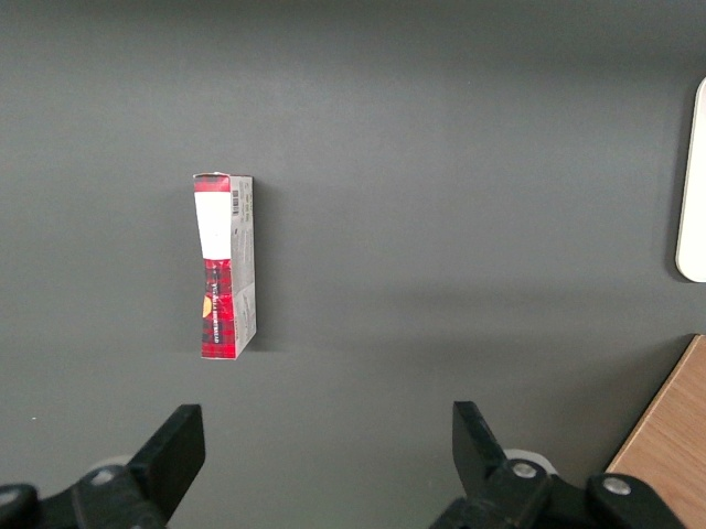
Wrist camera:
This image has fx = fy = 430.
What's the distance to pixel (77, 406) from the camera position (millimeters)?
The camera is 584 millimetres from pixel (77, 406).
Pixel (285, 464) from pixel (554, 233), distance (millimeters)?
I'd say 480 millimetres.
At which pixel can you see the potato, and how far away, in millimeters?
I don't see any potato in this image.
